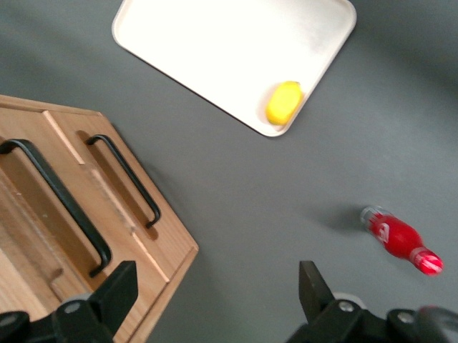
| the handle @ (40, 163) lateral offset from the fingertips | 0.188 metres left |
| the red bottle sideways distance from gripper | 0.252 metres right |
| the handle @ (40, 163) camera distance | 0.281 metres |
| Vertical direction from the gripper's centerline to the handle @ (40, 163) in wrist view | up |
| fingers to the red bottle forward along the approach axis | 0.238 metres |
